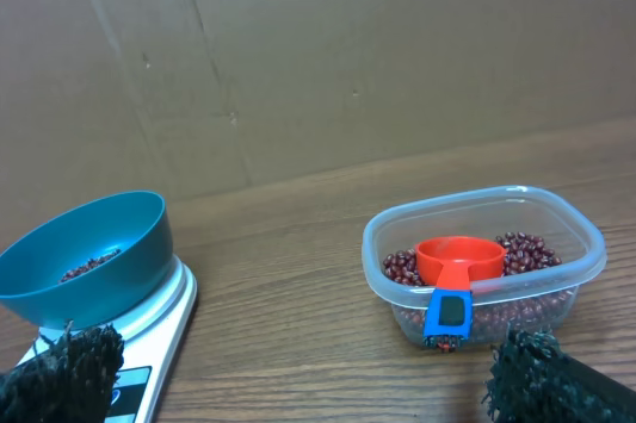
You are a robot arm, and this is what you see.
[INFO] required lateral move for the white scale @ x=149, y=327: left
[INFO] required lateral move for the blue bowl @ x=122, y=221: left
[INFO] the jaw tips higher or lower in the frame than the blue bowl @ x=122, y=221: lower
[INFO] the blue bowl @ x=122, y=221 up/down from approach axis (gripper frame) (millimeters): 129 down
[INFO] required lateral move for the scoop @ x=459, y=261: right
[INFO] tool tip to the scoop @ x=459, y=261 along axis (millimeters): 165
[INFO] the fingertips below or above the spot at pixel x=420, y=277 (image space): below
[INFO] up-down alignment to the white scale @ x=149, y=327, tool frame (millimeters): 173 down
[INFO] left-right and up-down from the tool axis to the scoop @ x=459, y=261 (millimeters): 105 right, 80 down
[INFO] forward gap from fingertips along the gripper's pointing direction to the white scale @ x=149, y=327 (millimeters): 200
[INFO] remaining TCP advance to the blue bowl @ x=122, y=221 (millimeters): 325
